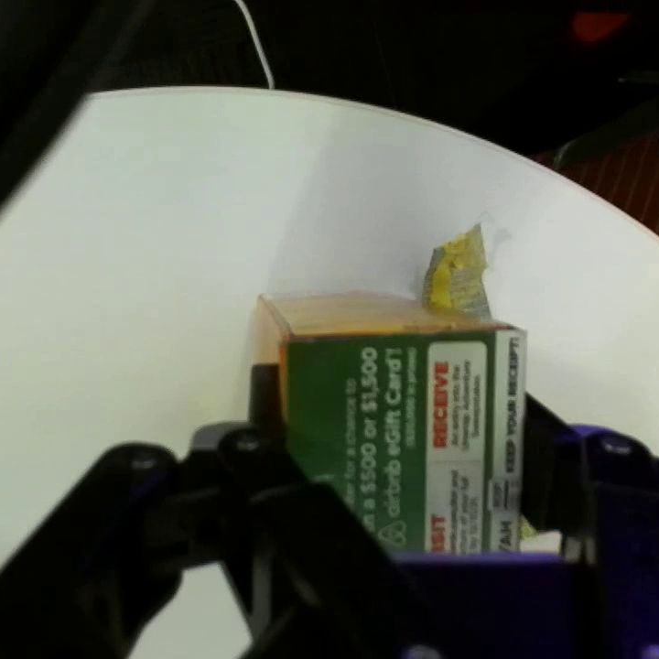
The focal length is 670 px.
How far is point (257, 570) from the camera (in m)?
0.106
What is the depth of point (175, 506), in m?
0.114
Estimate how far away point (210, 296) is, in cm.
26.1
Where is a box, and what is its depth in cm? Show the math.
Position in the image: (403, 390)
Endpoints: (285, 418), (522, 428)
Apparent size = sqrt((522 - 285)^2 + (428 - 418)^2) = 237 px
True size ≈ 4.9 cm
Distance from the camera = focal length * true size / apparent size = 670 * 4.9 / 237 = 13.9 cm
